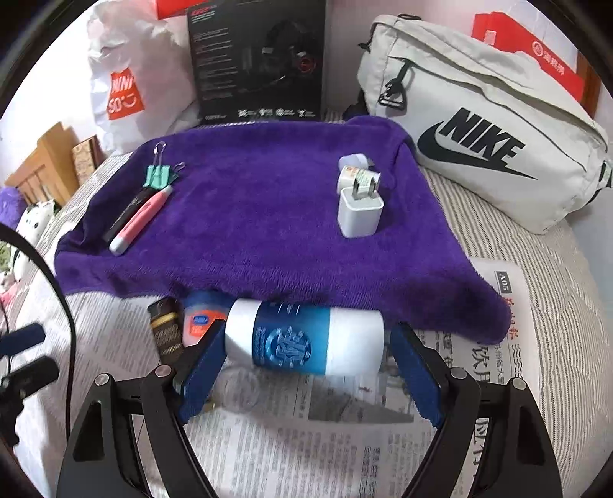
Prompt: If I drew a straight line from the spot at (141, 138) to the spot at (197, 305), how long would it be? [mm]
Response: 363 mm

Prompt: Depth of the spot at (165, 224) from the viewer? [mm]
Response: 183 mm

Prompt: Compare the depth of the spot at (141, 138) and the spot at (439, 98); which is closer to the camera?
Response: The spot at (439, 98)

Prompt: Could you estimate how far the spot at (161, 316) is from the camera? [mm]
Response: 126 mm

